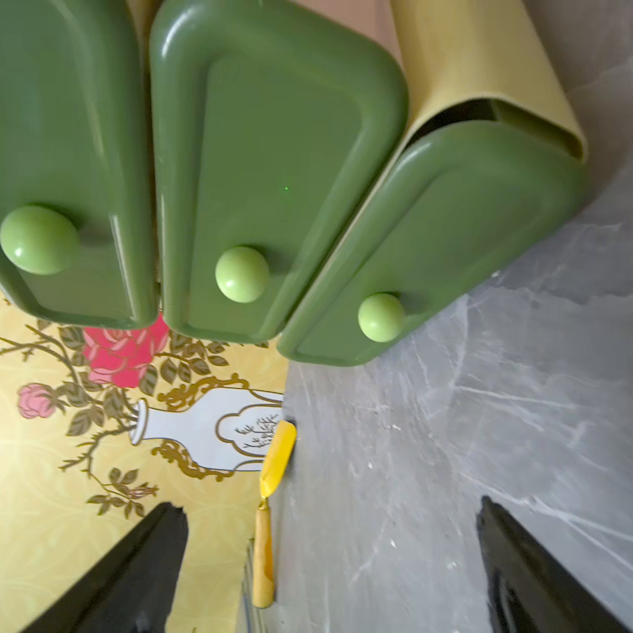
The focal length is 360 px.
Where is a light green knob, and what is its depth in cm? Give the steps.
Location: (381, 313)
Edges: (374, 294), (389, 341)
Span in pixels = √((389 − 374)² + (341 − 294)²) = 49 px
Actual span ≈ 2.3 cm
Distance from the camera = focal length × actual span ÷ span in pixels = 360 × 2.3 ÷ 49 = 16.9 cm
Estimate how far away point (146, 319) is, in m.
0.21
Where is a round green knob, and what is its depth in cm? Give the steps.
Location: (40, 242)
Edges: (25, 270), (52, 209)
Span in pixels = √((52 − 25)² + (270 − 209)²) = 67 px
Actual span ≈ 2.4 cm
Distance from the camera = focal length × actual span ÷ span in pixels = 360 × 2.4 ÷ 67 = 12.9 cm
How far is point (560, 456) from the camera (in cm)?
13.0
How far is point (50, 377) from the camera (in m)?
0.49
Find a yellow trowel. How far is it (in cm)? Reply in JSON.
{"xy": [276, 460], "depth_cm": 42.9}
